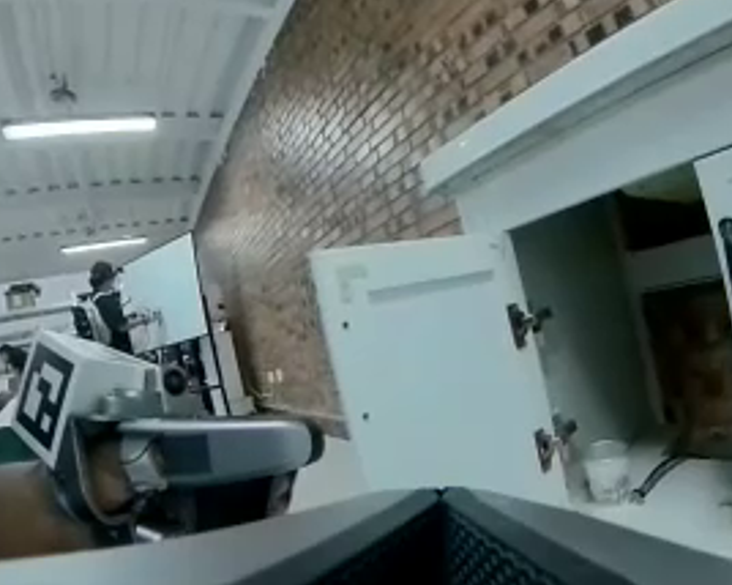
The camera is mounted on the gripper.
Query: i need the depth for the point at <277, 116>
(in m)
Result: 2.46
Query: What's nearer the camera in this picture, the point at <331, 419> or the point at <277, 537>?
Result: point at <277, 537>
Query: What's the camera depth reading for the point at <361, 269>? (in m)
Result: 0.43
